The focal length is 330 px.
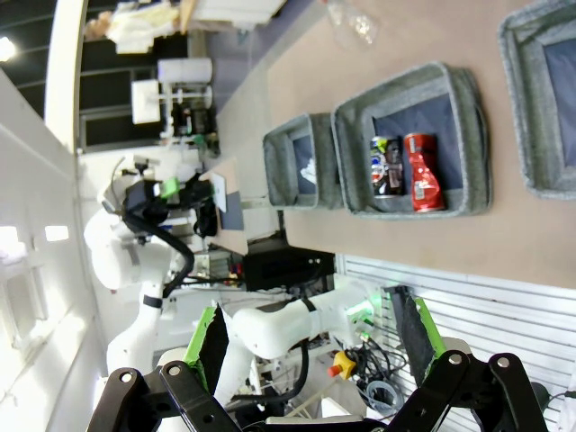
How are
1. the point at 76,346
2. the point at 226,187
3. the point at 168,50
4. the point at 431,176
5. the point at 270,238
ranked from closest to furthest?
the point at 431,176 → the point at 226,187 → the point at 270,238 → the point at 76,346 → the point at 168,50

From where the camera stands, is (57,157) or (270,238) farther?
(57,157)

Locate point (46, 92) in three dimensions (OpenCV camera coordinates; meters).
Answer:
(-4.270, -2.360, 4.413)

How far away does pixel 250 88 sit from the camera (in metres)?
3.53

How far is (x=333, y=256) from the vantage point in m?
2.28

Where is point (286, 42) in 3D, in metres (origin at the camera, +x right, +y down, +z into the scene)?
(0.004, -1.620, 2.633)

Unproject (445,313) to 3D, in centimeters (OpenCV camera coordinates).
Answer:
(37.7, 21.0, 69.9)

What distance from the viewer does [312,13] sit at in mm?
2181

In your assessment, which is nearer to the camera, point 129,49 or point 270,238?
point 270,238

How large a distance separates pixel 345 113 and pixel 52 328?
352.7cm

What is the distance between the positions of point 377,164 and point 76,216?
5724mm

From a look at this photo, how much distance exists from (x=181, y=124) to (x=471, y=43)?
5242 mm

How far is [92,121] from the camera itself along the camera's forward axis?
5.21 metres

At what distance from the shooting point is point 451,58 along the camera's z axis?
43.3 centimetres

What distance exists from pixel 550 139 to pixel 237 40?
167.62 inches

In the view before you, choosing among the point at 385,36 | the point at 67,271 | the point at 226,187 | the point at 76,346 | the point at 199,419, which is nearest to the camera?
the point at 199,419

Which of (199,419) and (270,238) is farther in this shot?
(270,238)

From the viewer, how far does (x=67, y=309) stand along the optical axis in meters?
3.37

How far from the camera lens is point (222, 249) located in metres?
2.48

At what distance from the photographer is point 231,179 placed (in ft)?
6.59

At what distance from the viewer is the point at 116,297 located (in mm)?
5343

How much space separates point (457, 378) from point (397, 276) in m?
0.81

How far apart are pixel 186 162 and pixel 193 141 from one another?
108.2cm
